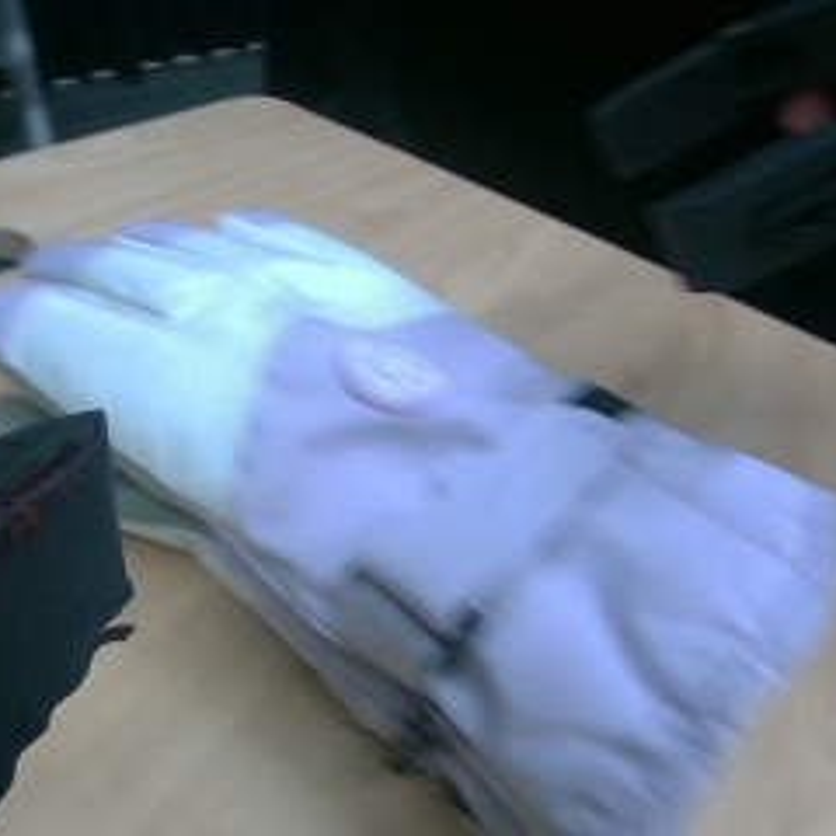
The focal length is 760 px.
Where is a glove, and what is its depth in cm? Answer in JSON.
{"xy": [541, 573], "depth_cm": 16.1}
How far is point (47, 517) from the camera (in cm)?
7.2
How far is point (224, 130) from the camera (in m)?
0.487
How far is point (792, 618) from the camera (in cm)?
15.7
